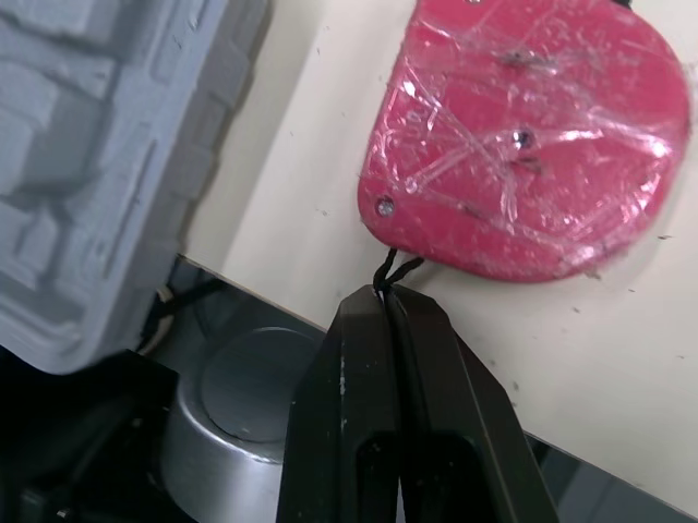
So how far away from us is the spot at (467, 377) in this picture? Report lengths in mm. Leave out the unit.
64
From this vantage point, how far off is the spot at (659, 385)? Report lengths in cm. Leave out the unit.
9
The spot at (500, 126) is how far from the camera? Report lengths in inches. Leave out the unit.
3
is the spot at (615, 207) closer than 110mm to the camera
yes
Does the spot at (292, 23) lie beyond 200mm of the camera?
no
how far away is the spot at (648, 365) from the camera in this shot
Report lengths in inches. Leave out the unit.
4
